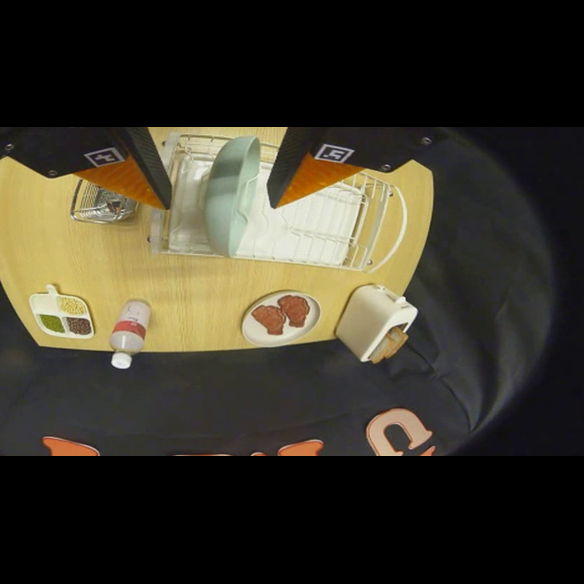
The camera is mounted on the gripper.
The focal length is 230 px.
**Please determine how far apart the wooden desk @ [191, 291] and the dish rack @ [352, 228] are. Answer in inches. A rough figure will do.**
15

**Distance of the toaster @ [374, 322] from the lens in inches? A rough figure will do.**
21

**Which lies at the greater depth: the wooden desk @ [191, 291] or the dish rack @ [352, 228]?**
dish rack

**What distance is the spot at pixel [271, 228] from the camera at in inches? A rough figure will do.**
16

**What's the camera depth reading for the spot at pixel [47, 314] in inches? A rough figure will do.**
11

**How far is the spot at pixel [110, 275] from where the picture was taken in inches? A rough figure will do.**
13

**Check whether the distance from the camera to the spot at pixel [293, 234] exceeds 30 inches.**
No.

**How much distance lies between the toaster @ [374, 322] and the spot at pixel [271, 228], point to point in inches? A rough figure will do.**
14

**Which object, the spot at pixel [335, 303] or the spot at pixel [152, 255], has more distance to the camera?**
spot at pixel [335, 303]

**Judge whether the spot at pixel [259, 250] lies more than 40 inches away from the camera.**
No.

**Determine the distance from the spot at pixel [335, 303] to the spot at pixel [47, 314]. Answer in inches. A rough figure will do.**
28

